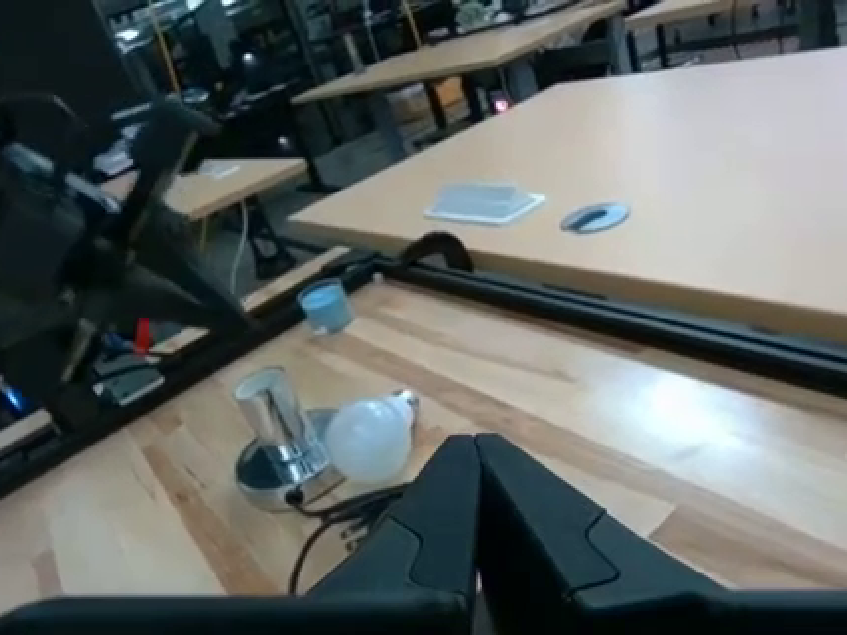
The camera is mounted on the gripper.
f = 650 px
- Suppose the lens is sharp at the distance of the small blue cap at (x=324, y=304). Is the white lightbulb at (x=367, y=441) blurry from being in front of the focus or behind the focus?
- in front of the focus
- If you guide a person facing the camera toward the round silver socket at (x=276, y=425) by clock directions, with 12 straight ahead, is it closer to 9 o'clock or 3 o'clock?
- 3 o'clock
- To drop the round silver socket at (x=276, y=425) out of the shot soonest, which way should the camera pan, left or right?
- right
